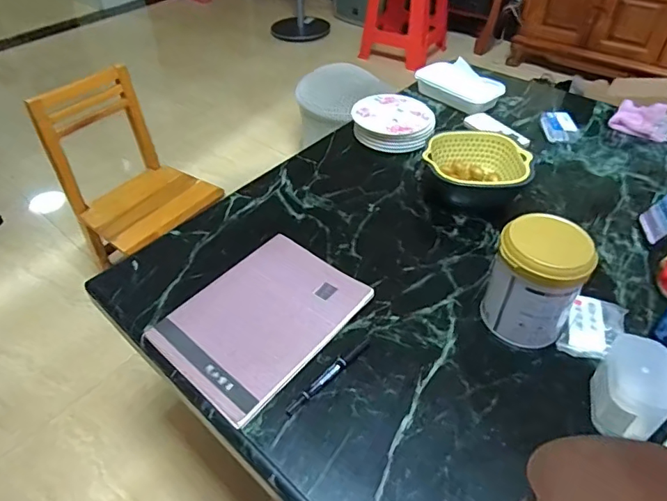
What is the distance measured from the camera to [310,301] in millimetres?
680

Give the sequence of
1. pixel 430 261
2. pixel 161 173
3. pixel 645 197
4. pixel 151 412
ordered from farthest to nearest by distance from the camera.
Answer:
pixel 161 173, pixel 151 412, pixel 645 197, pixel 430 261

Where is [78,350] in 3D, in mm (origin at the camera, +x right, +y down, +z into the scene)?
(-638, 249, 1206)

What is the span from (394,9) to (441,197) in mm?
2031

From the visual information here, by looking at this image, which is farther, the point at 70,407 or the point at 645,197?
the point at 70,407

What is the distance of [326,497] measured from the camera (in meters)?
0.520

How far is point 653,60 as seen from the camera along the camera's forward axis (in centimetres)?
204.2

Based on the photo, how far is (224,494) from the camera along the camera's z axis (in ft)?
3.176

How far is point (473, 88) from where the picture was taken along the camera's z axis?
1.055 m

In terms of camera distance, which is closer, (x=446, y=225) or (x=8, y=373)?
(x=446, y=225)

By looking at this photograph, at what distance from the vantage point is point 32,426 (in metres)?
1.101

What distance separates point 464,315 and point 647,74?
1951 mm

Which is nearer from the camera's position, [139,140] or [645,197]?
[645,197]

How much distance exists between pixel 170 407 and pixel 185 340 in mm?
555

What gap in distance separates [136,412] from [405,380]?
0.762m

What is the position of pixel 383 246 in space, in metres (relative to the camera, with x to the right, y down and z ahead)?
(0.076, -0.008, 0.777)

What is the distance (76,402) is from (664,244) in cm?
121.0

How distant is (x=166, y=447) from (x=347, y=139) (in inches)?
29.83

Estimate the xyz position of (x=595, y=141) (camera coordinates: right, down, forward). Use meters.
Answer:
(0.515, -0.219, 0.997)

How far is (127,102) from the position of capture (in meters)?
1.189

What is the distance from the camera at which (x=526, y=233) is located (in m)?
0.593

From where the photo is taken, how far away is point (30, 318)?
50.84 inches

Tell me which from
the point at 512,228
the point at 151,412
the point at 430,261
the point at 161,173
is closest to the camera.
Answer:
the point at 512,228
